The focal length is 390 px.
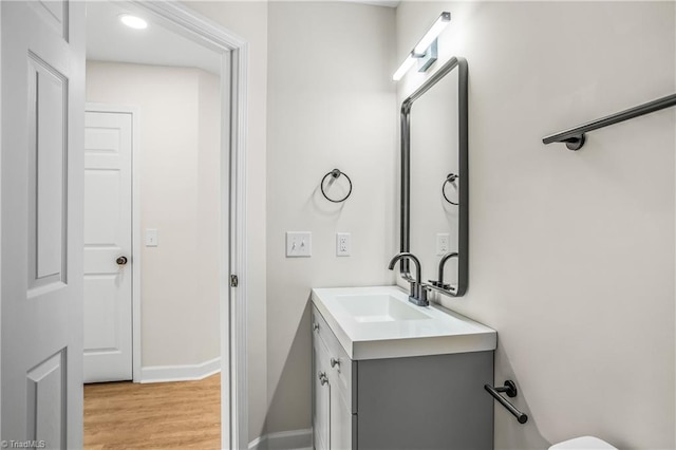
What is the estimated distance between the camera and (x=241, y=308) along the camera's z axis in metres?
1.87

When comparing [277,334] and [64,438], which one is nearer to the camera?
[64,438]

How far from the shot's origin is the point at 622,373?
2.69 ft

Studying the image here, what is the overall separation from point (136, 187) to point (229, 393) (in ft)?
6.11

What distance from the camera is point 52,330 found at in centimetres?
105

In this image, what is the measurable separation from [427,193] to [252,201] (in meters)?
0.85

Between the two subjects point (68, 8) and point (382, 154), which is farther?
point (382, 154)

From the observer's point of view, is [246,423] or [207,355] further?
[207,355]

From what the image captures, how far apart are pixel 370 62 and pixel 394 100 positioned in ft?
0.82

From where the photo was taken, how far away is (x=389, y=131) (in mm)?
2164

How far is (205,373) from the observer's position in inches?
124

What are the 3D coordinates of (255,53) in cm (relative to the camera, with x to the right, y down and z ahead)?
(-42, -86, 194)

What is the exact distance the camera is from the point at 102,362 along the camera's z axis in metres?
2.99

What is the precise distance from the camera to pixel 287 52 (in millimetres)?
2053

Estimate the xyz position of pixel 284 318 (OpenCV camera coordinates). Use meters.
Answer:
(-0.28, 0.50, 2.05)

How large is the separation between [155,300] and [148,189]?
2.89 ft

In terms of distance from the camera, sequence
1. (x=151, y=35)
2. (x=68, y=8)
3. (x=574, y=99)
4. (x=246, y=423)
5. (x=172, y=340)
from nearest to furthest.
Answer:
(x=574, y=99)
(x=68, y=8)
(x=246, y=423)
(x=151, y=35)
(x=172, y=340)

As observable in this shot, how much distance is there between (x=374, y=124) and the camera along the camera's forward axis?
2146 mm

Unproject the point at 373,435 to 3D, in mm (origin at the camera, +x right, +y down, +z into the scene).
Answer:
(109, 652, 1192)

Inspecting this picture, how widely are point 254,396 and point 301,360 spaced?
11.6 inches

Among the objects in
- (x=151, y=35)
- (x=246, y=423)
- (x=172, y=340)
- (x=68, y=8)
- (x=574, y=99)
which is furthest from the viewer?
(x=172, y=340)

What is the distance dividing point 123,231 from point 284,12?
6.73 ft

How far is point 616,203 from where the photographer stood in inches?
33.1
